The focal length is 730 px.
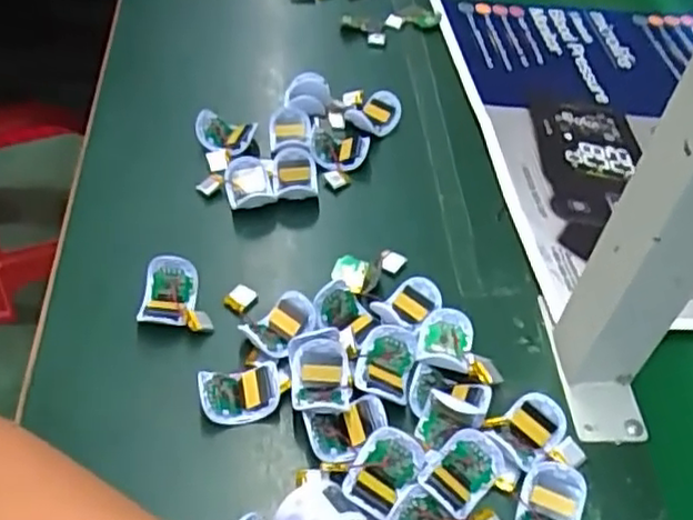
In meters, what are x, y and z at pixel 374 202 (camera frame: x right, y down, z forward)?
(0.020, -0.039, 0.506)

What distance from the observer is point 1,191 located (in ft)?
5.200

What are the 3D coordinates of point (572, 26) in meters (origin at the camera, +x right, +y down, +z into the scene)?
(0.205, -0.212, 0.665)

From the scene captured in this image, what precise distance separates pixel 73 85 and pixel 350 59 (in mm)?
508

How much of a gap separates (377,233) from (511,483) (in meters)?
0.185

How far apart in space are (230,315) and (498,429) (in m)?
0.169

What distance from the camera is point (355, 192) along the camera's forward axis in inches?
20.30

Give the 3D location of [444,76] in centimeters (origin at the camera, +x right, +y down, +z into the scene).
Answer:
(8.0, -14.9, 59.5)

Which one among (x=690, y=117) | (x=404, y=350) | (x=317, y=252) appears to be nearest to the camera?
(x=690, y=117)

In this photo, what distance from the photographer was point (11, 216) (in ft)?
5.237

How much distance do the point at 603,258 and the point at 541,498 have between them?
0.404 feet

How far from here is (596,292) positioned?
1.228 feet

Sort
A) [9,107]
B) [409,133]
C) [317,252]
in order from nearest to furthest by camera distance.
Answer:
[317,252], [409,133], [9,107]

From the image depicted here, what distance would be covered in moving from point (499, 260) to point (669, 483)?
216mm

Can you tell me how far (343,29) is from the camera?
0.642m

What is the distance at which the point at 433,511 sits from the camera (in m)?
0.357

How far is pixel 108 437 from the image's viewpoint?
39.2cm

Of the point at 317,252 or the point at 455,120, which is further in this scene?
the point at 455,120

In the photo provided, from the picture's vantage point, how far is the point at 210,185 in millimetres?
501

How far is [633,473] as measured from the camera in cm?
38.4

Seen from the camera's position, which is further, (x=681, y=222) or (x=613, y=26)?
(x=613, y=26)

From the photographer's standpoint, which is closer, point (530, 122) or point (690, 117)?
point (690, 117)

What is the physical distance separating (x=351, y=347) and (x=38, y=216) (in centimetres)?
137.0
